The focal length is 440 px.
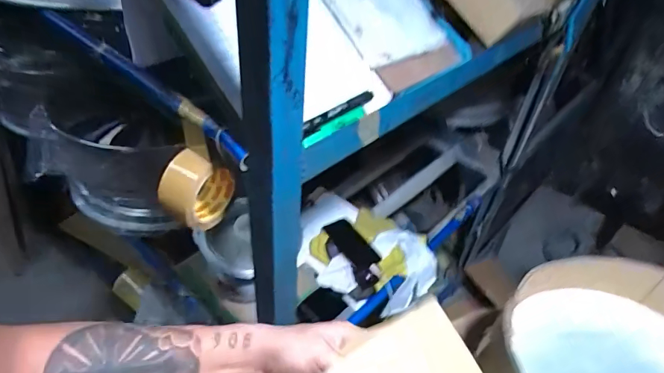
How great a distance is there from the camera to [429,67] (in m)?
0.77

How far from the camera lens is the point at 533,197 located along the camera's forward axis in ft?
8.80

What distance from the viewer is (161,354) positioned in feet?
1.32

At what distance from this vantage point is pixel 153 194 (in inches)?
42.31

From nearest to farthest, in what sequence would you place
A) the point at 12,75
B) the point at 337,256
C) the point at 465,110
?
1. the point at 337,256
2. the point at 12,75
3. the point at 465,110

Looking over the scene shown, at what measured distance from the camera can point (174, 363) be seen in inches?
15.87

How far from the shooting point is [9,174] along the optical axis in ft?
5.28

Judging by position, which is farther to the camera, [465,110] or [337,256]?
[465,110]

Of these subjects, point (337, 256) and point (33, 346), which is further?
point (337, 256)

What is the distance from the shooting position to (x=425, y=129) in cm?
150.9

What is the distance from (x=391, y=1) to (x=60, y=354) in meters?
0.73

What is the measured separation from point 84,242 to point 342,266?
1.32 meters

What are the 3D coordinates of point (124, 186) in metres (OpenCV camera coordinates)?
(-0.508, -0.001, 1.064)

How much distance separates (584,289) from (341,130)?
1.654ft

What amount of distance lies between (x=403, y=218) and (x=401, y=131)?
1.543 ft

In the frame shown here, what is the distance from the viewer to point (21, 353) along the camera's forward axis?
35.9cm

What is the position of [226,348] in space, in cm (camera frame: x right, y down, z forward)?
(-10.0, 15.4, 41.3)

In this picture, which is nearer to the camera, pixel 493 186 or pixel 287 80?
pixel 287 80

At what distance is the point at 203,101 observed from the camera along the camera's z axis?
0.55 m

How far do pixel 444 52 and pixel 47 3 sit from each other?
0.72 metres

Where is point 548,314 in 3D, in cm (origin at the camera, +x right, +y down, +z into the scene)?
(33.4, 19.7, 67.2)

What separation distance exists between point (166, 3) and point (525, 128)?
1.19 m

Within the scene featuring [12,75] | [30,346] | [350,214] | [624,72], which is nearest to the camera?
[30,346]
